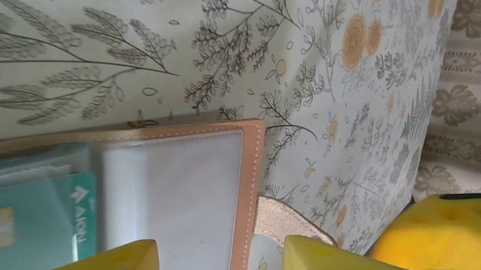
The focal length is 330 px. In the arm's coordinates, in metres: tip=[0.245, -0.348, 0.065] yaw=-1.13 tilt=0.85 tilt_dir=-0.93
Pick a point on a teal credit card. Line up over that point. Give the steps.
Teal credit card: pixel (19, 225)
Spot straight below the gripper: (147, 212)
Error right in the picture ≈ -0.040 m
Error up in the picture ≈ 0.014 m (measured in the arm's xy plane; from this camera angle, the point appears below the landing spot)
Picture right, in the arm's axes = (cos(yaw), sin(yaw)) = (cos(-1.13), sin(-1.13)) = (0.427, -0.904)
Picture up, in the arm's axes = (-sin(yaw), cos(yaw)) = (0.904, 0.427)
Move = error right × picture right + error up × picture up = -0.040 × (0.427, -0.904) + 0.014 × (0.904, 0.427) = (-0.004, 0.042) m
New position = tip + move = (0.245, -0.348) + (-0.004, 0.042) = (0.241, -0.306) m
Length of the move = √((-0.004)² + 0.042²) = 0.042 m
Lined up before moving (within 0.02 m)? 0.042 ≥ 0.02, so no
